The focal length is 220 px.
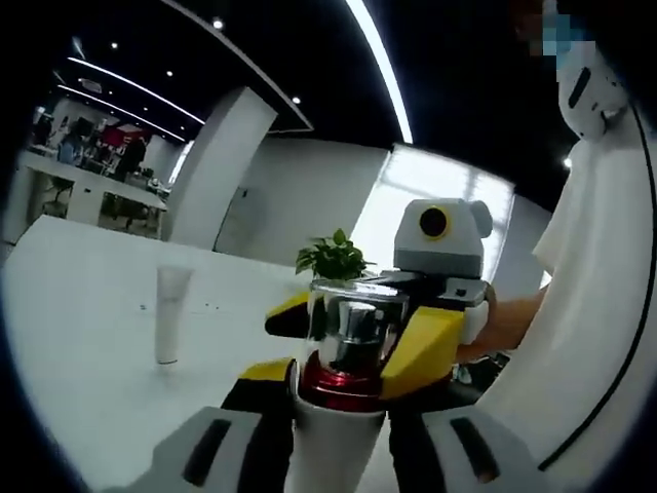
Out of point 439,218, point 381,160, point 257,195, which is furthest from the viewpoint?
point 257,195

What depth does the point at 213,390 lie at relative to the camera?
257mm

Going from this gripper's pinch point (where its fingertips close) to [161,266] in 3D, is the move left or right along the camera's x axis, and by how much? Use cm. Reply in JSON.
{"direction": "left", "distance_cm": 21.7}

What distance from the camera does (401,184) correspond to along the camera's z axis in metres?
2.534

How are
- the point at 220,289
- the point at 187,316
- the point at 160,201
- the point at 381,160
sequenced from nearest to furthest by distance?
1. the point at 187,316
2. the point at 220,289
3. the point at 160,201
4. the point at 381,160

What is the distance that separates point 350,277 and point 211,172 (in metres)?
2.254

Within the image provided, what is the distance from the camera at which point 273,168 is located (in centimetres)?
323.2

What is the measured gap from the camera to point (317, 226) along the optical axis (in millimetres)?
2818

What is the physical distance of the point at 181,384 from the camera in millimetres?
226

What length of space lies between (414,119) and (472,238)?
2.747 m

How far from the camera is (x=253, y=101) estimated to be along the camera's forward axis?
6.848 ft

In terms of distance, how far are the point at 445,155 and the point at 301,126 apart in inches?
86.78

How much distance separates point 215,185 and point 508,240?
3635mm

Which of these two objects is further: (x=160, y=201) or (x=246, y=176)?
(x=246, y=176)

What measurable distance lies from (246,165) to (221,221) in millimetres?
820

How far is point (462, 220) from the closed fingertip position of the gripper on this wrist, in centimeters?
12.8

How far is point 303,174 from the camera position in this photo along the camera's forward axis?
3.020m

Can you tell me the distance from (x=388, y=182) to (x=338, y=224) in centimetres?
84.9

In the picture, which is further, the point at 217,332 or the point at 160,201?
the point at 160,201

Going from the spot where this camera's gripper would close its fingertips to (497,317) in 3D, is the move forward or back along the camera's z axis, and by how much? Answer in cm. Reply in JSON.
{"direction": "forward", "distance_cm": 4.3}

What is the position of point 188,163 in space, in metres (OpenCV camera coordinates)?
(-1.903, -1.223, 2.072)

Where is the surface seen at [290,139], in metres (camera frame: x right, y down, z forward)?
(-0.824, -2.065, 3.236)

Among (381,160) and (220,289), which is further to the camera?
(381,160)

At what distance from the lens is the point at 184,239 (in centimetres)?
218.3

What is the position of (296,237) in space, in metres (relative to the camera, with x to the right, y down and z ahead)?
(-0.571, -0.304, 2.904)

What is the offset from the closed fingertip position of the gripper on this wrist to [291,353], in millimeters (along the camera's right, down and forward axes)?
(-115, 182, 371)

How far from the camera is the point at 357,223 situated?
2641mm
